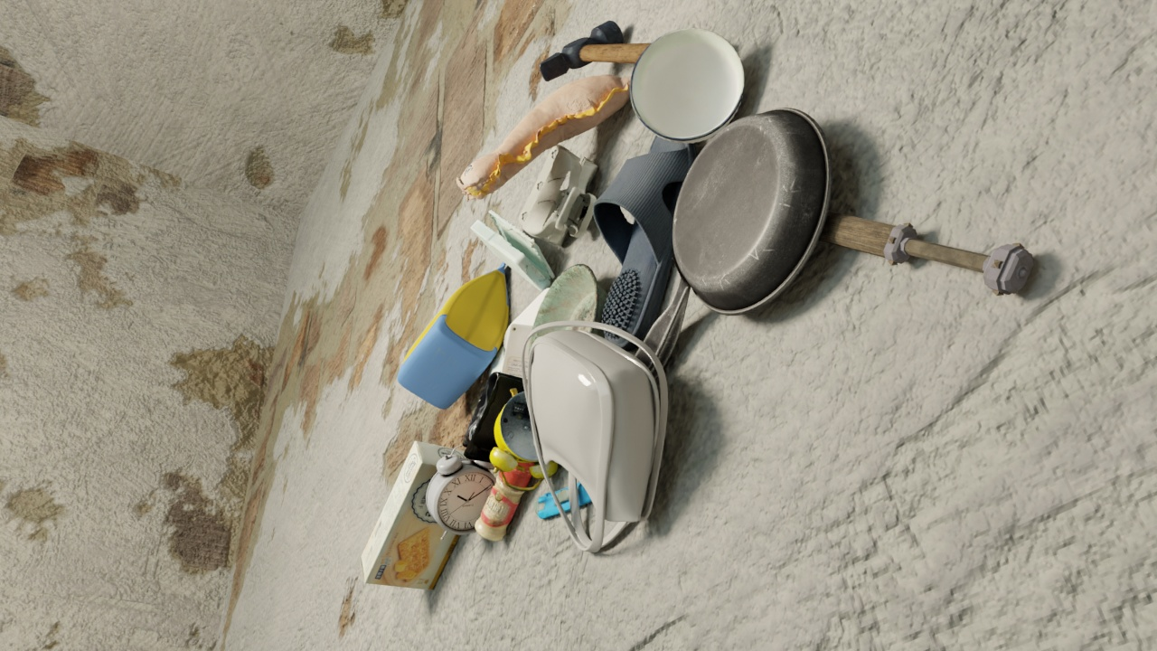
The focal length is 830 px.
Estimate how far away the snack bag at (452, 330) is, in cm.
126.9
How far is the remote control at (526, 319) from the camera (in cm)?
114.8
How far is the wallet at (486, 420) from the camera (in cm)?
102.7
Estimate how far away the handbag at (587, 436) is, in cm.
84.2
